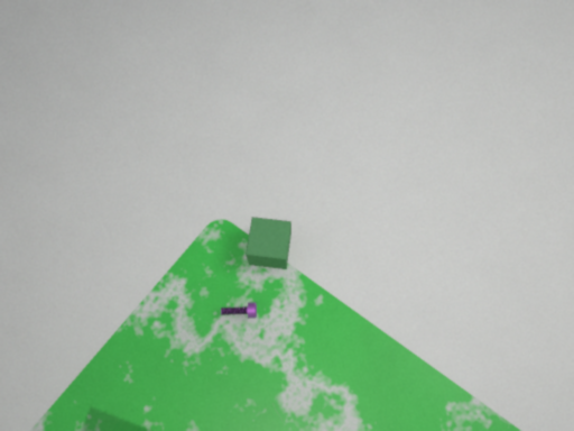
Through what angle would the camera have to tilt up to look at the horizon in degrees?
68 degrees.
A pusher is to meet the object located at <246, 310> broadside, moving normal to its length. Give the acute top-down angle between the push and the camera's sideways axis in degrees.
90 degrees.
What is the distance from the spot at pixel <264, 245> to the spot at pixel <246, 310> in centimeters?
4.9 cm.
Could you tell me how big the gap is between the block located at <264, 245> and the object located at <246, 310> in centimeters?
2.9 cm.
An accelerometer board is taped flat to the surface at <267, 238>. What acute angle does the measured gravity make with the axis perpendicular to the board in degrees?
0 degrees.
